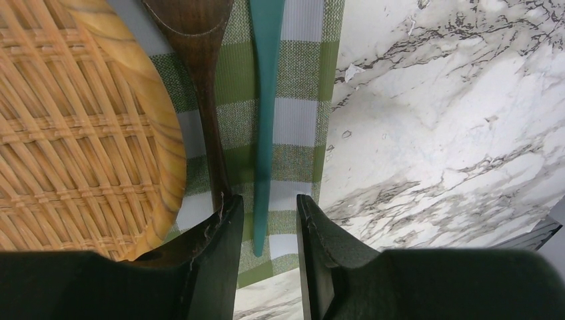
the round wicker plate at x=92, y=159 lateral side vs the fingertips: left
the dark wooden spoon lateral offset from the gripper axis: 2.2 centimetres left
depth reading for the cloth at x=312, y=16: 10.4 centimetres
remaining fingertip advance to the dark wooden spoon: 1.1 centimetres
the thin teal utensil distance (gripper tips): 8.6 centimetres
